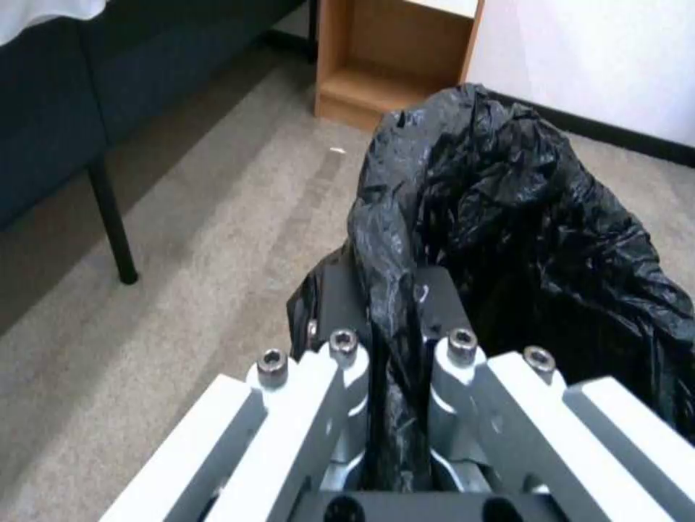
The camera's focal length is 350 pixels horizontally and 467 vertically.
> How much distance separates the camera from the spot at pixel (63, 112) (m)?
0.407 m.
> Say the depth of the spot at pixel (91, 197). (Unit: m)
0.720 m.
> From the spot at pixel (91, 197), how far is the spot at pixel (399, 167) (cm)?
80.5 cm.
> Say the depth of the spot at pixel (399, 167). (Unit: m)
0.132 m.
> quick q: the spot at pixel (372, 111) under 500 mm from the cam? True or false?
False.
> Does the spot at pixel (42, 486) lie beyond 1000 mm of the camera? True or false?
False.
